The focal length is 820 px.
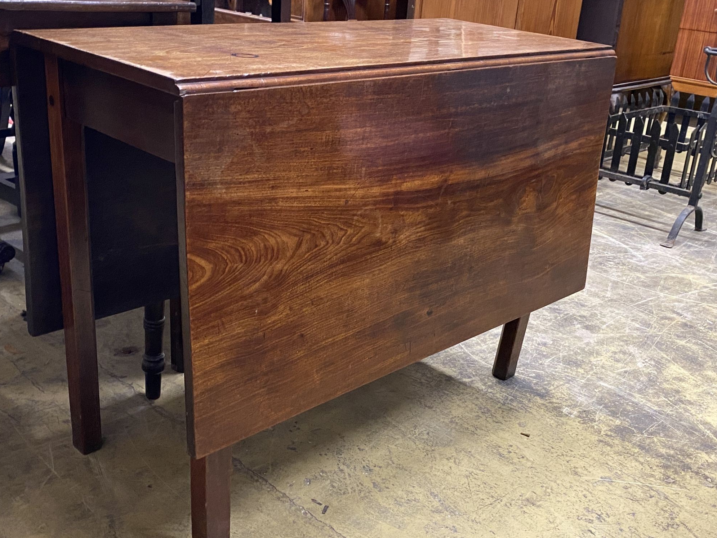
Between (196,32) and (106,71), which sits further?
(196,32)

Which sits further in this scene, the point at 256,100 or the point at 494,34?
the point at 494,34

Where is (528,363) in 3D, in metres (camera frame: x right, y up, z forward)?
(0.45, -0.25, 2.15)

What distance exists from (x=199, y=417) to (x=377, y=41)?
81cm

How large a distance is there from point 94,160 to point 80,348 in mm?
350

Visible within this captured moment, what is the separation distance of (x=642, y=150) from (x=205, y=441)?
4.00m

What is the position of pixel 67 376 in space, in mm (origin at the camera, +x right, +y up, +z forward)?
(-642, -237, 1790)

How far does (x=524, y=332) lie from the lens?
2037 mm

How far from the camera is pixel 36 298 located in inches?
62.9

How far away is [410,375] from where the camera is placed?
2033 millimetres

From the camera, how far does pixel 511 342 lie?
78.5 inches

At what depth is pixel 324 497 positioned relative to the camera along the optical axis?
5.04ft

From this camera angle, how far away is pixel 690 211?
10.5ft

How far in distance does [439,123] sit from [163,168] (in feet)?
1.86

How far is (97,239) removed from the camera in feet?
5.12

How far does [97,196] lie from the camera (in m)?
1.54

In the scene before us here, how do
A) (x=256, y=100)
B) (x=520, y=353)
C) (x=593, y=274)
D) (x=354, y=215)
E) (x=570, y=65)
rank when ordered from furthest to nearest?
(x=593, y=274) → (x=520, y=353) → (x=570, y=65) → (x=354, y=215) → (x=256, y=100)

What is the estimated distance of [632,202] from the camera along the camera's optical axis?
372cm

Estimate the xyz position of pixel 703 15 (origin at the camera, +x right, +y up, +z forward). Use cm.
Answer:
(218, 160, 521)

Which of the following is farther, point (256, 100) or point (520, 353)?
point (520, 353)

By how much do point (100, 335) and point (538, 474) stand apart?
1167 millimetres

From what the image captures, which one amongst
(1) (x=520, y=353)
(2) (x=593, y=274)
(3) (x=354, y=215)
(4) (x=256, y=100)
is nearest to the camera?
(4) (x=256, y=100)

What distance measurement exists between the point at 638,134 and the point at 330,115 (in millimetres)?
2688
